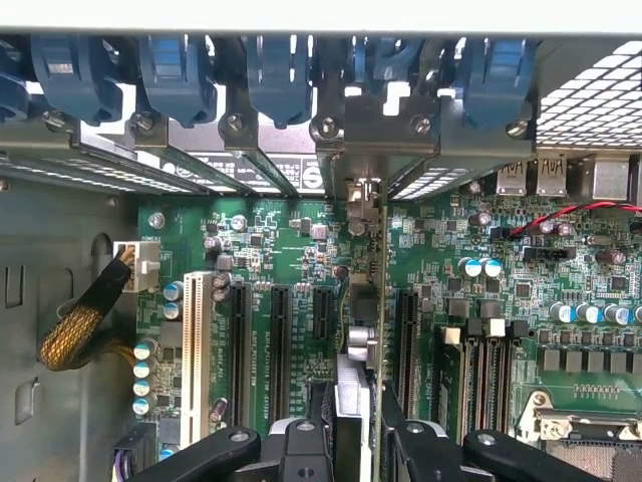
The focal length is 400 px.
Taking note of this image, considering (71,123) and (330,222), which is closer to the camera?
(71,123)

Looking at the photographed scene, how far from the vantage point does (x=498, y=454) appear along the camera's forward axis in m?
0.083

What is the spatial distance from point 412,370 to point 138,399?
0.445 ft

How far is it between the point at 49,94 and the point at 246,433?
0.273 ft

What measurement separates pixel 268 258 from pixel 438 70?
13.4 centimetres

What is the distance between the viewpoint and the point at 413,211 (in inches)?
7.70

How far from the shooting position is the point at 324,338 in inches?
7.77

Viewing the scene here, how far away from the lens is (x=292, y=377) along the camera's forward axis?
0.200m

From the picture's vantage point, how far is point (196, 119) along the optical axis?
3.21 inches

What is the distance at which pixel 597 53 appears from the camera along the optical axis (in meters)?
0.077

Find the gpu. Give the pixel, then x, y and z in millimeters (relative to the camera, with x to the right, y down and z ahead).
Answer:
(358, 340), at (13, 32, 135)

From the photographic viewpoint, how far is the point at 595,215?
191mm

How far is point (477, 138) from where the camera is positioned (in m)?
0.085

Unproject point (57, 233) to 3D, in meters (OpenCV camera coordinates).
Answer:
(-0.104, -0.005, 0.155)

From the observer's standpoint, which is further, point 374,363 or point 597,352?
point 597,352

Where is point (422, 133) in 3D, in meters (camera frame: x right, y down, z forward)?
(0.022, -0.024, 0.085)

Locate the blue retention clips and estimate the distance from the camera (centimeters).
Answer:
[276, 74], 7.2 centimeters

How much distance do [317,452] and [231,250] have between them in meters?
0.129

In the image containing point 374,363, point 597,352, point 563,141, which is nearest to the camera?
point 374,363
